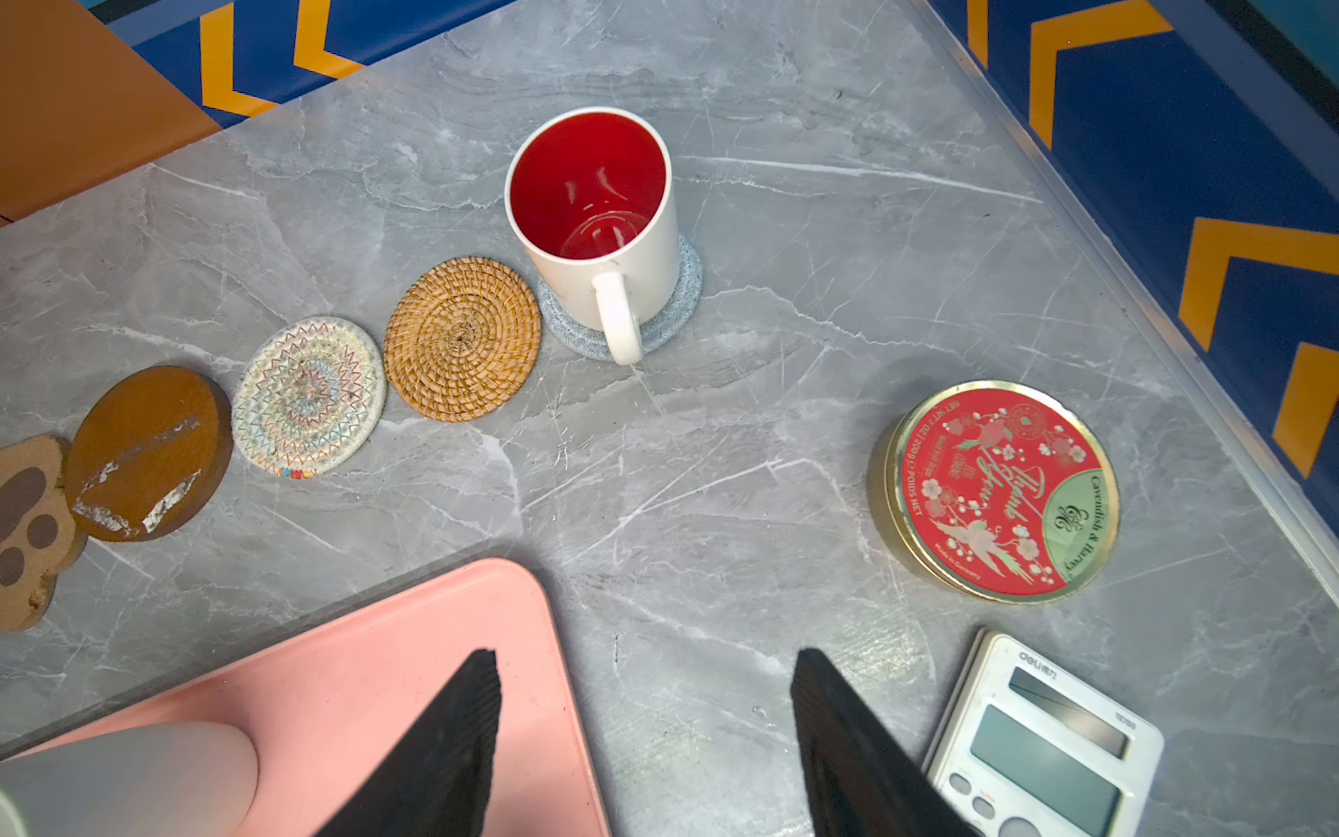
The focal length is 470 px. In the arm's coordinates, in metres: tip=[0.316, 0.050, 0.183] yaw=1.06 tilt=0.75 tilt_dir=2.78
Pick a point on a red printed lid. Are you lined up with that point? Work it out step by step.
Red printed lid: at (1006, 480)
Where the gripper would land, going straight down: (691, 592)
Error right in the image ≈ 0.152 m
Error up in the image ≈ 0.051 m
Image right, in the arm's axes = (cos(yaw), sin(yaw)) = (cos(1.06), sin(1.06)) = (0.489, 0.872)
Image up, in the arm's axes = (-sin(yaw), cos(yaw)) = (-0.872, 0.489)
Move = error right × image right + error up × image up = 0.152 × (0.489, 0.872) + 0.051 × (-0.872, 0.489) = (0.030, 0.157) m
Goal = tip + move = (0.316, 0.050) + (0.030, 0.157) = (0.346, 0.207) m
Distance to move = √(0.030² + 0.157²) = 0.160 m
Lined up (within 0.02 m)? 0.160 ≥ 0.02, so no
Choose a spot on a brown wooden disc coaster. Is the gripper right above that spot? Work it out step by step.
Brown wooden disc coaster: at (462, 333)
Where the gripper would land, going straight down: (691, 592)
Error right in the image ≈ -0.146 m
Error up in the image ≈ 0.151 m
Image right, in the arm's axes = (cos(yaw), sin(yaw)) = (cos(1.06), sin(1.06)) = (0.489, 0.872)
Image up, in the arm's axes = (-sin(yaw), cos(yaw)) = (-0.872, 0.489)
Move = error right × image right + error up × image up = -0.146 × (0.489, 0.872) + 0.151 × (-0.872, 0.489) = (-0.203, -0.053) m
Goal = tip + move = (0.316, 0.050) + (-0.203, -0.053) = (0.113, -0.003) m
Distance to move = √((-0.203)² + (-0.053)²) = 0.210 m
Lined up (within 0.02 m)? 0.210 ≥ 0.02, so no
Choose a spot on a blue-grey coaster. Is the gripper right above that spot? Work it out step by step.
Blue-grey coaster: at (662, 326)
Where the gripper would land, going straight down: (691, 592)
Error right in the image ≈ -0.014 m
Error up in the image ≈ 0.147 m
Image right, in the arm's axes = (cos(yaw), sin(yaw)) = (cos(1.06), sin(1.06)) = (0.489, 0.872)
Image up, in the arm's axes = (-sin(yaw), cos(yaw)) = (-0.872, 0.489)
Move = error right × image right + error up × image up = -0.014 × (0.489, 0.872) + 0.147 × (-0.872, 0.489) = (-0.135, 0.060) m
Goal = tip + move = (0.316, 0.050) + (-0.135, 0.060) = (0.181, 0.110) m
Distance to move = √((-0.135)² + 0.060²) = 0.148 m
Lined up (within 0.02 m)? 0.148 ≥ 0.02, so no
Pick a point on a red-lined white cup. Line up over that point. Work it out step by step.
Red-lined white cup: at (588, 196)
Where the gripper would land, going straight down: (691, 592)
Error right in the image ≈ -0.053 m
Error up in the image ≈ 0.212 m
Image right, in the arm's axes = (cos(yaw), sin(yaw)) = (cos(1.06), sin(1.06)) = (0.489, 0.872)
Image up, in the arm's axes = (-sin(yaw), cos(yaw)) = (-0.872, 0.489)
Move = error right × image right + error up × image up = -0.053 × (0.489, 0.872) + 0.212 × (-0.872, 0.489) = (-0.211, 0.057) m
Goal = tip + move = (0.316, 0.050) + (-0.211, 0.057) = (0.105, 0.107) m
Distance to move = √((-0.211)² + 0.057²) = 0.219 m
Lined up to begin with (within 0.02 m)? 0.219 ≥ 0.02, so no
